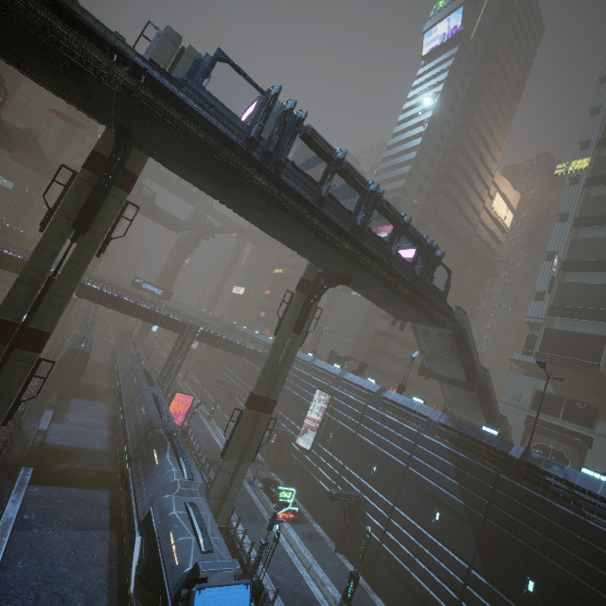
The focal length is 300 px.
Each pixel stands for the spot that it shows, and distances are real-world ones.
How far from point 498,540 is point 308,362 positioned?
82.7 feet

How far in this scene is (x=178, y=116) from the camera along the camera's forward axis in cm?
1191

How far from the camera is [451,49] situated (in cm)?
5922

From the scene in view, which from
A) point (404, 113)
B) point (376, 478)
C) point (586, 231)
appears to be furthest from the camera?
point (404, 113)

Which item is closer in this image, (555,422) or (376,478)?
(376,478)

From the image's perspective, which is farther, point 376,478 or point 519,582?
point 376,478

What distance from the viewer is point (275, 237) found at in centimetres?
1950

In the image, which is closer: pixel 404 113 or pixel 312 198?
pixel 312 198

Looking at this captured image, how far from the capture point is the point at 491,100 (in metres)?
58.1

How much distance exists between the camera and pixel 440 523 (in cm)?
2131

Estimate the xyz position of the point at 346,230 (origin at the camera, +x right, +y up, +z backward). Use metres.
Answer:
(2.33, 3.91, -16.36)

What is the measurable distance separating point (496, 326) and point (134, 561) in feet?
276

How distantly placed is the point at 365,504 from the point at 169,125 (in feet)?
97.6

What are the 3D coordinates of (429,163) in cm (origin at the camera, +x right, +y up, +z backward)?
(2340, 2586, -5609)

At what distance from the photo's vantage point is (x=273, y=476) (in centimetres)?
3447

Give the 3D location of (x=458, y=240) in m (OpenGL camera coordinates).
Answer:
(30.60, 12.37, -59.53)

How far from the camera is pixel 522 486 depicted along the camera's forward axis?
61.6 ft

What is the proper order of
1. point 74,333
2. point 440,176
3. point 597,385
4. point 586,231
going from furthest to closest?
1. point 440,176
2. point 74,333
3. point 586,231
4. point 597,385

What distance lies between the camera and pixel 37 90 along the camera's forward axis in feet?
257

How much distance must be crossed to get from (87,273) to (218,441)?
44374 mm

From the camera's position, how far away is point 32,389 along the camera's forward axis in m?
28.3

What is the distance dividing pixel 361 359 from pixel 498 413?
23.6 meters

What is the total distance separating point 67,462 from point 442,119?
72865 mm
